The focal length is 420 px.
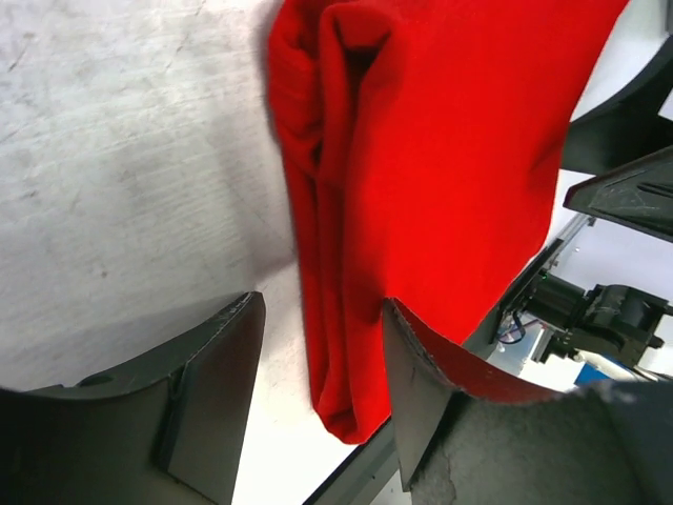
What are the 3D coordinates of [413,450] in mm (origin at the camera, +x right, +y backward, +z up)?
(17, -86, -41)

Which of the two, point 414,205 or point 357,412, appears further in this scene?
point 357,412

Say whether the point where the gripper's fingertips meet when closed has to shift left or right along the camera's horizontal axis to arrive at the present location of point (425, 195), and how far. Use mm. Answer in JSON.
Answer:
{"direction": "right", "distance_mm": 44}

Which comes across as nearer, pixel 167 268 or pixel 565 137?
pixel 167 268

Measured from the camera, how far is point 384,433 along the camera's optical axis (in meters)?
0.36

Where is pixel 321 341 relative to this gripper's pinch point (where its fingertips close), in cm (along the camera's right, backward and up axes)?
(-0.1, -3.3, -2.0)

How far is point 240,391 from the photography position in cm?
11.7

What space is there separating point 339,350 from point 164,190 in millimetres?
104

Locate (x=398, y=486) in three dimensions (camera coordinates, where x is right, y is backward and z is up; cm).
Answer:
(7.6, -49.0, -27.4)

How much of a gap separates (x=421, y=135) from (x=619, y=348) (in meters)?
0.45

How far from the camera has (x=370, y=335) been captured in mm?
167

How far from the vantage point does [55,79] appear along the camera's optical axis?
0.08 meters

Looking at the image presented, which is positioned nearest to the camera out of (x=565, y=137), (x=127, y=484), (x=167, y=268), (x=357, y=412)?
(x=127, y=484)

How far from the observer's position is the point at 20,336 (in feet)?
0.31

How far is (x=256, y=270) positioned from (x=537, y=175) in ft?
0.71

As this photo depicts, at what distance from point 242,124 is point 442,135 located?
89mm

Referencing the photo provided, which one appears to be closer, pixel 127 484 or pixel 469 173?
pixel 127 484

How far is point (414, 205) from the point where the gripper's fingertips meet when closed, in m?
0.06

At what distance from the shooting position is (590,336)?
0.48 meters

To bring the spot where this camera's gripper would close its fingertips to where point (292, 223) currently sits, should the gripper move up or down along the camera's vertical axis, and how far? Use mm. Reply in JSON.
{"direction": "up", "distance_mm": 29}

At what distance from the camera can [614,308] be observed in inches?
18.65

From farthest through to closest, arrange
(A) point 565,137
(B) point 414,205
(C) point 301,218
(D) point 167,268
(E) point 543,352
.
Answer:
(E) point 543,352 → (A) point 565,137 → (B) point 414,205 → (C) point 301,218 → (D) point 167,268

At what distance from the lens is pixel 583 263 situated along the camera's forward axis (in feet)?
2.65

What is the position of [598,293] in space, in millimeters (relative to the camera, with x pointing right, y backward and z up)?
(331, -512, -45)

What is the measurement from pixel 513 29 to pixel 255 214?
13.7 cm

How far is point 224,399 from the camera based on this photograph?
0.331ft

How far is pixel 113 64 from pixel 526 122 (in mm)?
208
